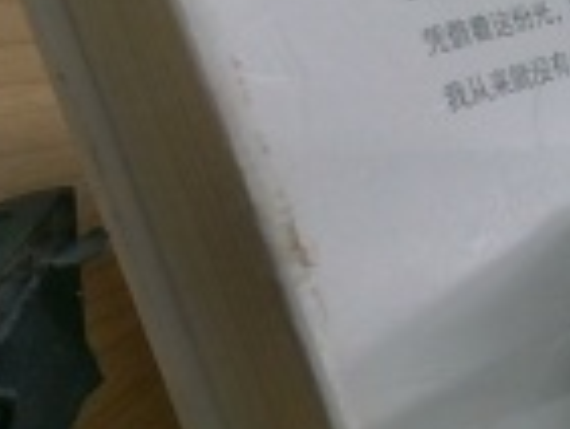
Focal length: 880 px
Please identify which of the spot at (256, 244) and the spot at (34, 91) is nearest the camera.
spot at (256, 244)
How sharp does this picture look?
It is rather blurry, with soft edges and little fine detail.
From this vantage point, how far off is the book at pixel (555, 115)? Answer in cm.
9.5
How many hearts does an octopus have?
An octopus has three hearts.
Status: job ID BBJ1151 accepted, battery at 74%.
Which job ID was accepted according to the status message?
BBJ1151
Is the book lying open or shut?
Open
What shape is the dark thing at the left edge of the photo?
It has an irregular, jagged outline with pointed corners.
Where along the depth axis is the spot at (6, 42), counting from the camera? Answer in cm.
19.9
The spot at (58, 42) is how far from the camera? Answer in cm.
8.2
